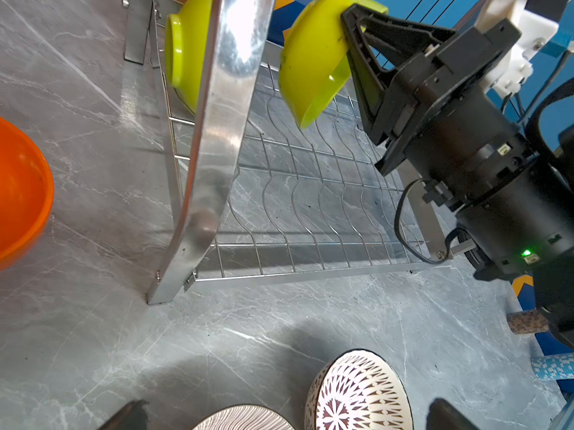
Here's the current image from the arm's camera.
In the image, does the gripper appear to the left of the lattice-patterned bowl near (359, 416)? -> Yes
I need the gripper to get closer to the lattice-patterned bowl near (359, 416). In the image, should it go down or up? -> Down
